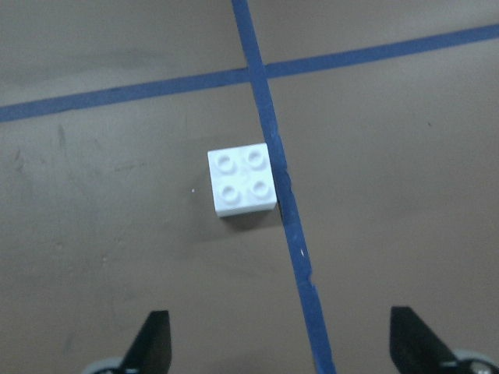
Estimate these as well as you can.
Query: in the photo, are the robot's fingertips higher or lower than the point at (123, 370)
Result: Higher.
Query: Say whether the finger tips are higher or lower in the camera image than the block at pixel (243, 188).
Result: Lower.
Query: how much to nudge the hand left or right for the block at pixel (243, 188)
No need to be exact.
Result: Left: 16 millimeters.
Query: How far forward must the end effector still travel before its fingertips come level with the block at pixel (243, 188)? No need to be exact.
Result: 32 millimeters.
